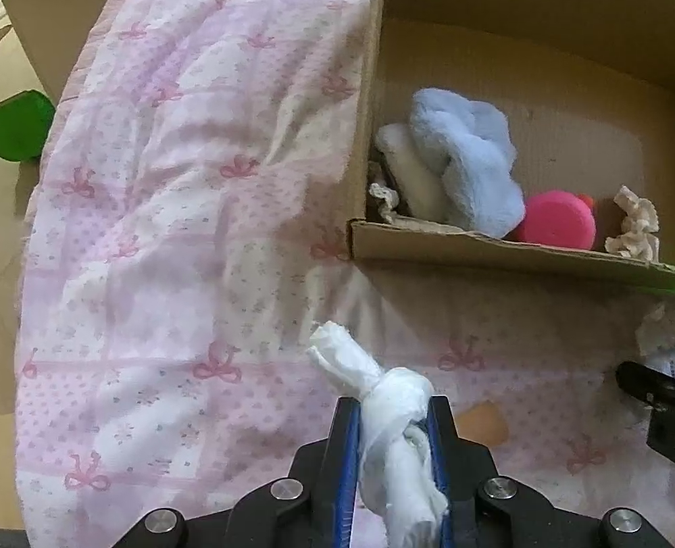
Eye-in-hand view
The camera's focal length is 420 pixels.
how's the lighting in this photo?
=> it's fairly soft and a bit dim, with shadows inside and around the box.
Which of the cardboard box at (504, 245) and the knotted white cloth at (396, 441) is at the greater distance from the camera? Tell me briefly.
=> The more distant is the cardboard box.
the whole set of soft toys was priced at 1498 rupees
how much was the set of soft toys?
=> 1498 rupees
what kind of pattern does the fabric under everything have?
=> it has pink bows along with small dots and tiny flower-like prints.
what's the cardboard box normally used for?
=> storing or shipping things
